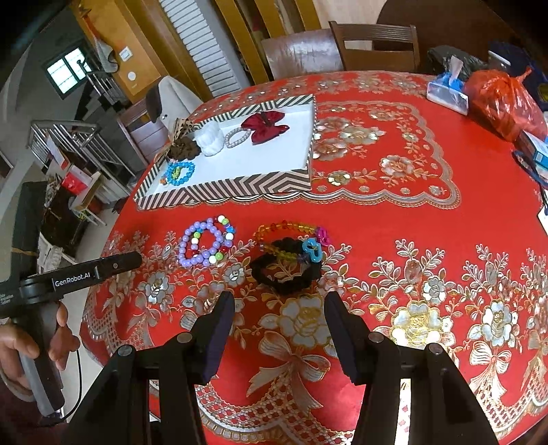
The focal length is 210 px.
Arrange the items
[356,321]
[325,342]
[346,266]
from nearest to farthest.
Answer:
[356,321] → [325,342] → [346,266]

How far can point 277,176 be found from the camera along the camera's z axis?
0.23 meters

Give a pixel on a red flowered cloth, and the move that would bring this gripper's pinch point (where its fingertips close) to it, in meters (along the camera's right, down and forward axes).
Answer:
[411,240], offset (0.137, -0.039, 0.055)

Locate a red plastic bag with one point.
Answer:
(503,103)

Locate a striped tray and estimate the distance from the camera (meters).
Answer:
(240, 185), 0.256 meters

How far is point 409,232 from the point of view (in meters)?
0.19

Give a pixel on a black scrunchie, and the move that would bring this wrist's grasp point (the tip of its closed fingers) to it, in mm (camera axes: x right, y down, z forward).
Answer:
(286, 270), offset (9, -8, 81)

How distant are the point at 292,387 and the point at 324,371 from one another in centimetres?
3.2

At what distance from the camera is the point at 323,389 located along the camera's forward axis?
146 mm

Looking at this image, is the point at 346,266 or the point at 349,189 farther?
the point at 349,189

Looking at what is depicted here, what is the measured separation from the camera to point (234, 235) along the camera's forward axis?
0.833ft

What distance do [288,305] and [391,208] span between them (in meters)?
0.15

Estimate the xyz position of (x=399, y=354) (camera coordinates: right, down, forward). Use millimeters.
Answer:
(47, 43, 63)

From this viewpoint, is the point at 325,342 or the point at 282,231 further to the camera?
the point at 282,231

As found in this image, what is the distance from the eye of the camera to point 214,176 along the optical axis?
32.9cm

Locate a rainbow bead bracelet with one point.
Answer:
(288, 229)

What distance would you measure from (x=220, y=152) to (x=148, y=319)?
0.31m

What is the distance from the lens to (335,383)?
0.14 m

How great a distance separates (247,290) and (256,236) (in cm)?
6.1

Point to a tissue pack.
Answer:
(447, 91)

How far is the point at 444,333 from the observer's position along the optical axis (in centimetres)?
13.1

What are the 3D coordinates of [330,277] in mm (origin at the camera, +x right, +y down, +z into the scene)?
(51, 33, 194)

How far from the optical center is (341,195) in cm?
23.6
